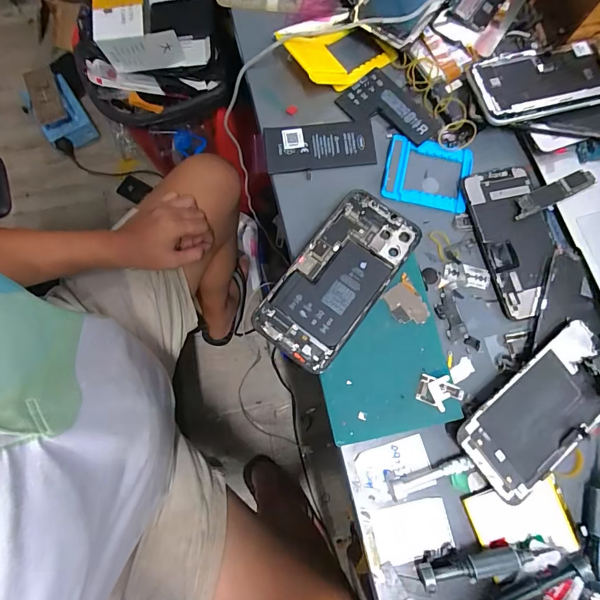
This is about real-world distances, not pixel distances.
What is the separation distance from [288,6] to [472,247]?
0.34 metres

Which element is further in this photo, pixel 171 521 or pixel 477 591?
pixel 171 521

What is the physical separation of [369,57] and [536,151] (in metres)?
0.20

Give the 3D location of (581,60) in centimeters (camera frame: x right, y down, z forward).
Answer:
(28.0, -23.8, 37.7)

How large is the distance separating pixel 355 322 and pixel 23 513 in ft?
0.85

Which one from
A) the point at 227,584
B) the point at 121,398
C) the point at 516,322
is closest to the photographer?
the point at 516,322

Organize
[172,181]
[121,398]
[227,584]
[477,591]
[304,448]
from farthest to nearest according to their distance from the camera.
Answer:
[304,448]
[172,181]
[227,584]
[121,398]
[477,591]

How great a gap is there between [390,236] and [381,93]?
6.39 inches

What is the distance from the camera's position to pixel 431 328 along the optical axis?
33.1 cm

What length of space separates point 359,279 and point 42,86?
4.176 feet

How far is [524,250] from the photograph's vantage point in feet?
1.18

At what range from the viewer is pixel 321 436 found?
3.365ft

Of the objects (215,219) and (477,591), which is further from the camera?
(215,219)

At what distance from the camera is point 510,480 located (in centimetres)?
31.2

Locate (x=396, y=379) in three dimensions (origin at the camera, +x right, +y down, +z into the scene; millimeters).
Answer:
(80, 66, 324)

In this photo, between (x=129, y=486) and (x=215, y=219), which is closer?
(x=129, y=486)

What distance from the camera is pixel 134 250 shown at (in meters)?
0.54

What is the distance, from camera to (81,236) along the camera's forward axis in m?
0.51

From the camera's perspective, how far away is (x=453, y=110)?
38.3 cm

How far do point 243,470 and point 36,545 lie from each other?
2.579ft

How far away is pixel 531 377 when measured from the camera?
0.32 m

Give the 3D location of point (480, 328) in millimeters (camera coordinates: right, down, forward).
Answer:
(163, 25, 349)

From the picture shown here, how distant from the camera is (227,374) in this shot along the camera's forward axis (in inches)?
41.10
